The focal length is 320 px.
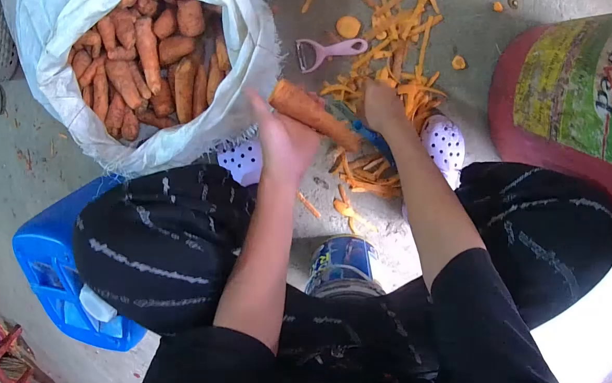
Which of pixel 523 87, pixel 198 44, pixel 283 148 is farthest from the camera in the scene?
pixel 198 44

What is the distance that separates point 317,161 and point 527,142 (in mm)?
416

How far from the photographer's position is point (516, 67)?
484 millimetres

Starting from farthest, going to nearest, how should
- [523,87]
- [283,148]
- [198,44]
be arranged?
[198,44] > [523,87] > [283,148]

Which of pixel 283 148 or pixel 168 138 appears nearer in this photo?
pixel 283 148

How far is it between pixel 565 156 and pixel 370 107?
0.301 metres

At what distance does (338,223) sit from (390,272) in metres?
0.165

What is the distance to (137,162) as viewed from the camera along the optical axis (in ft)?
1.824

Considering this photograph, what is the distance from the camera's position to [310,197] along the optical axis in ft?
2.291

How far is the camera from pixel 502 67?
0.523m

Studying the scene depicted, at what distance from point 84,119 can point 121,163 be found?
0.383ft

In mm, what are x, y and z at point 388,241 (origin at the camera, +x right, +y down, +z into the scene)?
(190, 119, 726)

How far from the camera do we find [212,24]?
0.571m

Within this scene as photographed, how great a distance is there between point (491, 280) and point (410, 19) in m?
0.505

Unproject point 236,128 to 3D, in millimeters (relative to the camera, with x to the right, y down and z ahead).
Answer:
(-129, -114, 574)

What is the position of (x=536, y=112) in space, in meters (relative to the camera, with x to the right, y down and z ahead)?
(0.359, -0.112, 0.391)

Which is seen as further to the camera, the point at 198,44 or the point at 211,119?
the point at 198,44

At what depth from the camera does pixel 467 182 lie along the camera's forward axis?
48.1cm

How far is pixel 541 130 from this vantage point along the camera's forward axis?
381 mm

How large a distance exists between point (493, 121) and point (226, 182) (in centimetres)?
54.2

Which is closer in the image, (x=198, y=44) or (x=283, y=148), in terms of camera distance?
(x=283, y=148)

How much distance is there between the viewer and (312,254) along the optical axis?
74.3 centimetres

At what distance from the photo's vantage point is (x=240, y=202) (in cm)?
49.4
